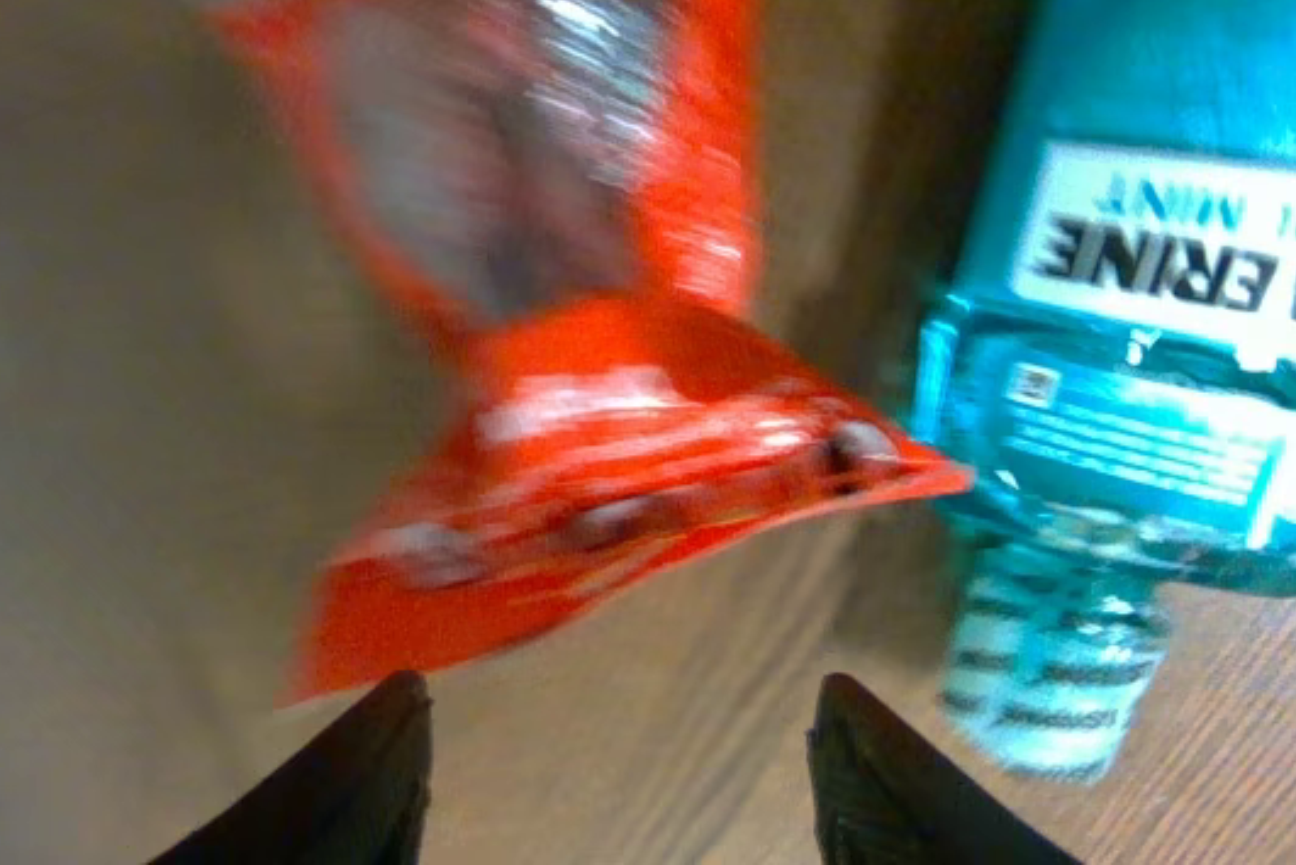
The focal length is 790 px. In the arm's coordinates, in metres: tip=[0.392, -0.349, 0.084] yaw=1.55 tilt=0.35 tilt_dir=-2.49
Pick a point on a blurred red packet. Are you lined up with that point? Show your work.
Blurred red packet: at (578, 451)
Going straight down, the gripper lands at: (703, 520)
Offset right in the picture ≈ -0.014 m
Offset up in the picture ≈ 0.026 m
Picture right, in the arm's axes = (cos(yaw), sin(yaw)) = (cos(1.55), sin(1.55)) = (0.021, 1.000)
Picture up, in the arm's axes = (-sin(yaw), cos(yaw)) = (-1.000, 0.021)
Move = offset right * picture right + offset up * picture up = -0.014 * (0.021, 1.000) + 0.026 * (-1.000, 0.021) = (-0.026, -0.013) m
Target = tip + move = (0.392, -0.349) + (-0.026, -0.013) = (0.366, -0.362) m
Distance to move = sqrt((-0.026)^2 + (-0.013)^2) = 0.029 m
Lined up (within 0.02 m)? 0.029 >= 0.02, so no
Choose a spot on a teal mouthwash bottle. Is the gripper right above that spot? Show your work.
Teal mouthwash bottle: at (1160, 354)
Going straight down, the gripper lands at: (703, 520)
Offset right in the picture ≈ 0.073 m
Offset up in the picture ≈ 0.042 m
Picture right, in the arm's axes = (cos(yaw), sin(yaw)) = (cos(1.55), sin(1.55)) = (0.021, 1.000)
Picture up, in the arm's axes = (-sin(yaw), cos(yaw)) = (-1.000, 0.021)
Move = offset right * picture right + offset up * picture up = 0.073 * (0.021, 1.000) + 0.042 * (-1.000, 0.021) = (-0.040, 0.074) m
Target = tip + move = (0.392, -0.349) + (-0.040, 0.074) = (0.352, -0.275) m
Distance to move = sqrt((-0.040)^2 + 0.074^2) = 0.084 m
Lined up (within 0.02 m)? 0.084 >= 0.02, so no
